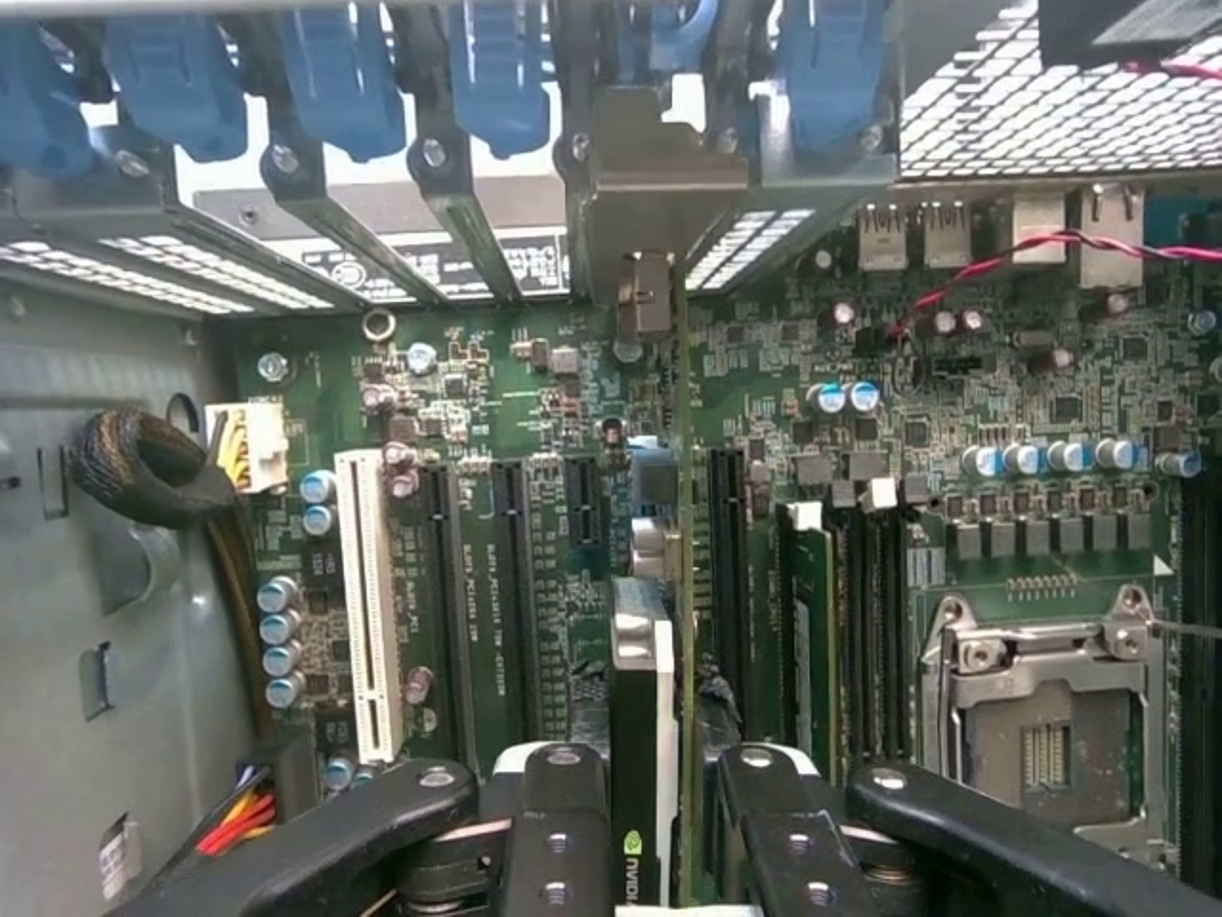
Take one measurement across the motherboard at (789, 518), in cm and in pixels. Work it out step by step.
Physical size ≈ 26.4 cm
Opposite edges: (291, 472), (1178, 555)
Size in the image = √((1178 − 291)² + (555 − 472)²) = 891 px
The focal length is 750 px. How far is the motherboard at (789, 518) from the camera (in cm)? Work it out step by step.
Depth = focal length × physical size ÷ size in the image = 750 × 26.4 ÷ 891 = 22.2 cm
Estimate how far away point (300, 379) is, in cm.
21.1
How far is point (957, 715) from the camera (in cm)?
22.2
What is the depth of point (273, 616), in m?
0.21
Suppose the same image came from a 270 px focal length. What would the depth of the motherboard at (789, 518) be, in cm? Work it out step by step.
Depth = focal length × physical size ÷ size in the image = 270 × 26.4 ÷ 891 = 8.0 cm
